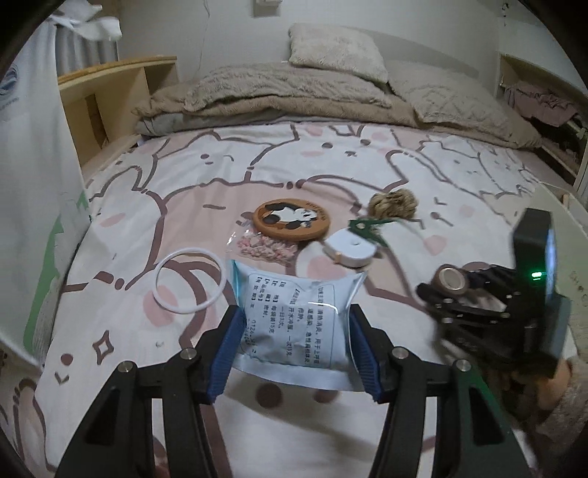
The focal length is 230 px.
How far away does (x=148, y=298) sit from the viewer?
0.193 meters

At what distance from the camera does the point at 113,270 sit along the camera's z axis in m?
0.210

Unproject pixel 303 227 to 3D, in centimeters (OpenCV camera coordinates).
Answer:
(1.3, -2.8, 26.1)

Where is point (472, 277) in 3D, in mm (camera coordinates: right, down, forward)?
(198, 27, 189)

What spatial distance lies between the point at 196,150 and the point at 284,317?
475mm

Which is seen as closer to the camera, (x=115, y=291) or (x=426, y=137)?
(x=115, y=291)

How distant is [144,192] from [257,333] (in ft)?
1.200

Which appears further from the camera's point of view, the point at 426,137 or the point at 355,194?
the point at 426,137

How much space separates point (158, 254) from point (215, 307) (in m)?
0.107

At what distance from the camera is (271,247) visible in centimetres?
25.2

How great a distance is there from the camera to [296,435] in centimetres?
12.0

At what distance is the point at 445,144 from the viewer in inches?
19.27

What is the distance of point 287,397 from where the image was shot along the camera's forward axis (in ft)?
0.468

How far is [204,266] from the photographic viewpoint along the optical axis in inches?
9.06

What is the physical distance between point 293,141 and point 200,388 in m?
0.506

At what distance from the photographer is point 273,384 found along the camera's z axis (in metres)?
0.150

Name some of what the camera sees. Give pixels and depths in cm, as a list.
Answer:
- pale blue sachet (294, 318): 10.4 cm
- roll (450, 282): 18.8 cm
- bed sheet (330, 154): 42.8 cm

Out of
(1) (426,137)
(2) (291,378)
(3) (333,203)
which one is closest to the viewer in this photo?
(2) (291,378)
